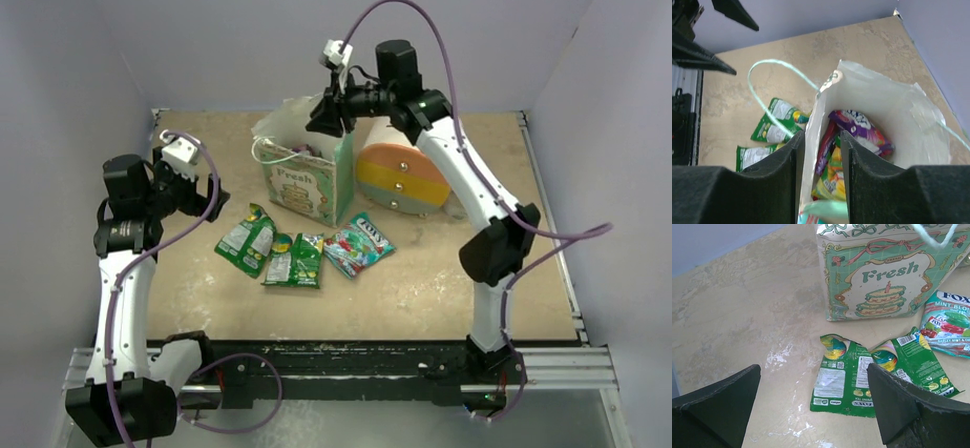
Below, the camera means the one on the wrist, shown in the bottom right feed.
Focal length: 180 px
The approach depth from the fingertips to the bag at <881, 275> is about sixteen centimetres.
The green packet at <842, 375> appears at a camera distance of thirty-five centimetres.
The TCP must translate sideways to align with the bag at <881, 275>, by ten centimetres right.
